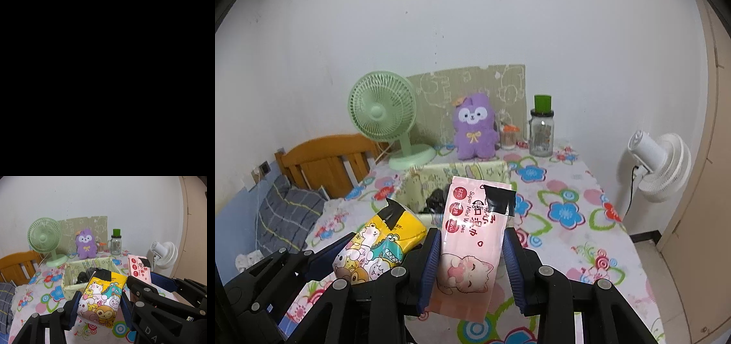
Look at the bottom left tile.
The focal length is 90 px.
**Question:** Which one is closer up, the pink pack located at (139, 268) or the cardboard panel located at (84, 226)?
**Answer:** the pink pack

**Question:** Could you figure out which of the green desk fan located at (46, 240) and the yellow tissue pack located at (103, 297) is farther away?
**Answer:** the green desk fan

**Question:** Where along the depth axis is the point at (108, 265), counting from the camera (inches)?
**Answer:** 15.7 inches

**Question:** dist the pink pack located at (139, 268) to the cardboard panel located at (84, 226) (inches)?
**Answer:** 24.2 inches

